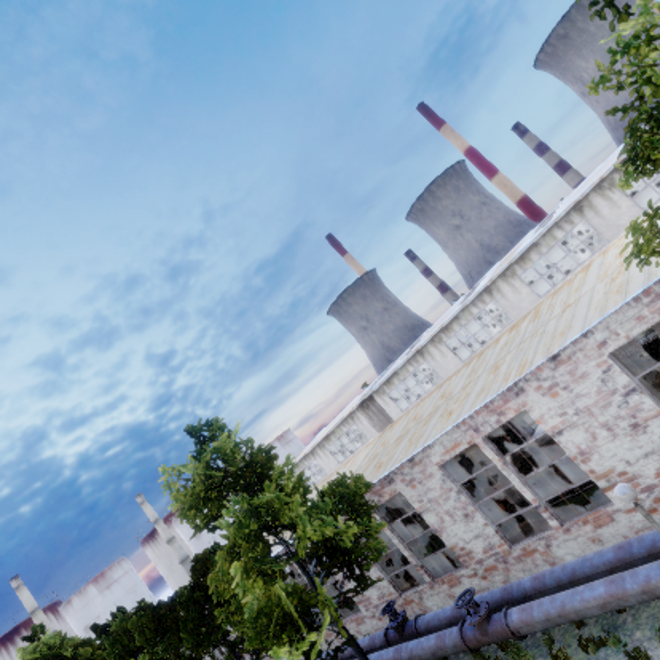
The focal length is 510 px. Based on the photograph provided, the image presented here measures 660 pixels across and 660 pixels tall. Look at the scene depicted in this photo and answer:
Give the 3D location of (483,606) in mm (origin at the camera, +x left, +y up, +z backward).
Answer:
(-3824, -6886, -12999)

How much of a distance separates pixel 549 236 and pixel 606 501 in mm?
22405

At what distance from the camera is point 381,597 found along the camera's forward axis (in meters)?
20.0

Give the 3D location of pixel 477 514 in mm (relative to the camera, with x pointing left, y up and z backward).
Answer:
(-4501, -5628, -15879)

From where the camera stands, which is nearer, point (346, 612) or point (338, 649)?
point (338, 649)

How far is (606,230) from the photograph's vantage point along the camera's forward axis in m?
31.1

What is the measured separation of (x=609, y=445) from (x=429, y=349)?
1126 inches

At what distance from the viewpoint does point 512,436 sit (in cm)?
2830

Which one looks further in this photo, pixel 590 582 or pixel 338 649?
pixel 338 649

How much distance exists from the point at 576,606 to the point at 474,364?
9.69 m

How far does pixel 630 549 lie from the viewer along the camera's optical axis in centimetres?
1101

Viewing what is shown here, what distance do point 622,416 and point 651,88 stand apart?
8.64 meters

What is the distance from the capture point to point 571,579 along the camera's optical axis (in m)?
12.0

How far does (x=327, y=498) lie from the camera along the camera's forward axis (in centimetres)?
1453

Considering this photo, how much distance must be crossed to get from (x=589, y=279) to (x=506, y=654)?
10.3 metres

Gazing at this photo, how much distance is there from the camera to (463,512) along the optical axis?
53.1 feet

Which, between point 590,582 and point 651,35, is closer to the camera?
point 651,35

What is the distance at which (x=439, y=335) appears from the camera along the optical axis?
40324 millimetres

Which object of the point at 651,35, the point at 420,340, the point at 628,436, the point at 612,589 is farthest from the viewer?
the point at 420,340

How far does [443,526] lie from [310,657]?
597 centimetres

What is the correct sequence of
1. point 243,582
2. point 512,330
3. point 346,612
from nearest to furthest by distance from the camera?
1. point 243,582
2. point 512,330
3. point 346,612

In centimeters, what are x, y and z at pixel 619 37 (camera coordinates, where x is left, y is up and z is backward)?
(-354, 359, -624)

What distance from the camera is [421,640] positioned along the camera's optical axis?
575 inches
